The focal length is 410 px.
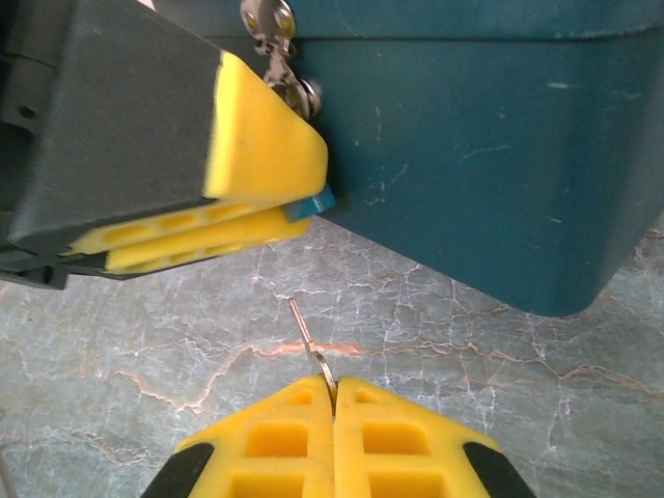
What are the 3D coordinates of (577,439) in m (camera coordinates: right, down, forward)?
(0.079, 0.063, 0.131)

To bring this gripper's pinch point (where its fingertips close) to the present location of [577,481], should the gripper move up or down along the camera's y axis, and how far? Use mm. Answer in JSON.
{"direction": "down", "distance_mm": 39}

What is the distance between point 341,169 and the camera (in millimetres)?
121

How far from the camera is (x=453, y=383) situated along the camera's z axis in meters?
0.16

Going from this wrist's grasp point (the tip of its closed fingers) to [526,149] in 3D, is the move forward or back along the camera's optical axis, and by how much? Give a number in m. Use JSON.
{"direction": "back", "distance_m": 0.020}

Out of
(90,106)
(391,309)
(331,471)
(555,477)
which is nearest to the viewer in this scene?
(331,471)

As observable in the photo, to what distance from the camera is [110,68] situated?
0.08 meters

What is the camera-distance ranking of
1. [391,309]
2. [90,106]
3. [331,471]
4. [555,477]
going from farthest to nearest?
[391,309]
[555,477]
[90,106]
[331,471]

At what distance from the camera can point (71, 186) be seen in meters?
0.08

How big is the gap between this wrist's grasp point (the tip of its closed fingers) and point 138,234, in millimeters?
61

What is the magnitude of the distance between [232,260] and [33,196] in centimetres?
18.9

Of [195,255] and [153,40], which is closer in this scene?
[153,40]

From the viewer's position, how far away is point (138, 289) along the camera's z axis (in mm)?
310

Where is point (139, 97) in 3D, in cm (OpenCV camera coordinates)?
(-4.1, -3.1, 8.5)

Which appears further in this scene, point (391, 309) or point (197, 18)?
point (391, 309)

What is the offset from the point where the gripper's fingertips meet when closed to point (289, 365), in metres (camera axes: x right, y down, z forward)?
(-0.024, 0.025, 0.111)

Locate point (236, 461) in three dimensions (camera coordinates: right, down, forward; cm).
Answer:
(-1.5, 3.2, 6.0)

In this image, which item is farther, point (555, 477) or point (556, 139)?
point (555, 477)

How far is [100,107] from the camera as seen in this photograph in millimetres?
82

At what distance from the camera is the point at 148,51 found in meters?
0.09

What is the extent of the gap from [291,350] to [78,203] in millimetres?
147

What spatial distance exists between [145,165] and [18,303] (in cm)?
45.8

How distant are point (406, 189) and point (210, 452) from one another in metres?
0.07

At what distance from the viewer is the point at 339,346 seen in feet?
0.64

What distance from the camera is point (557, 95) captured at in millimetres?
64

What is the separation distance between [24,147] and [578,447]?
17.4 cm

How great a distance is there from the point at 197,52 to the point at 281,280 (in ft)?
0.51
